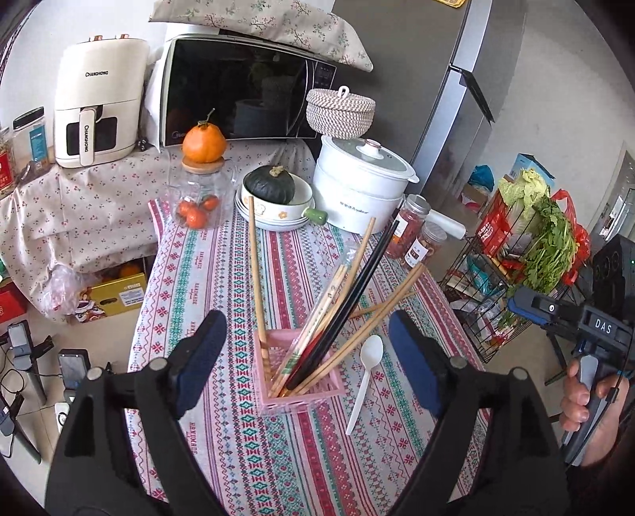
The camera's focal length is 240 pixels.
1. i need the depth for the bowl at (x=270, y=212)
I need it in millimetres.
458
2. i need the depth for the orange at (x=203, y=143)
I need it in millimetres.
363
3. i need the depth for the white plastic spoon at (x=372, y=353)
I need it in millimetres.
337
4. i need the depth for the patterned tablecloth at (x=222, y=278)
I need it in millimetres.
382
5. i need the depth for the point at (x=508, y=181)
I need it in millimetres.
400
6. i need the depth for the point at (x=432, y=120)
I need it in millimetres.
572
